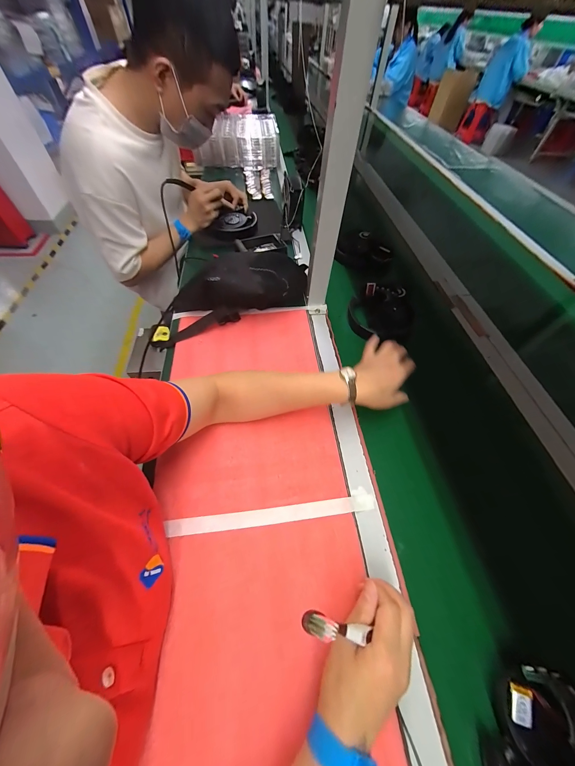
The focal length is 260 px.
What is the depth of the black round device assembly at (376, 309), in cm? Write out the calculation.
Opposite edges: (347, 312), (413, 312)
Real span ≈ 14.7 cm
Span in pixels = 413 − 347 = 66 px
Depth = focal length × real span ÷ span in pixels = 260 × 14.7 ÷ 66 = 57.9 cm
